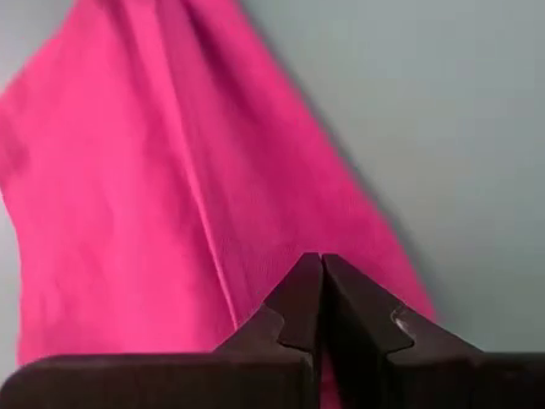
Prompt: How far apart are pixel (x=257, y=146) and pixel (x=448, y=372) in real space, point to point? Answer in centimetres. Tell me briefly.
Response: Straight line: 12.0 cm.

Prompt: How far apart are pixel (x=65, y=169) and pixel (x=537, y=310) in real space, point to point? Answer in centimetres. Tell me briefly.
Response: Straight line: 20.3 cm.

Prompt: How far apart are pixel (x=458, y=31) and pixel (x=172, y=374) in real space, point to point? Answer in centimetres. Tell me briefly.
Response: Straight line: 11.8 cm.

Prompt: Between pixel (x=537, y=310) and pixel (x=65, y=169), which is nearer the lens? Tell me briefly.
Response: Closer: pixel (x=537, y=310)

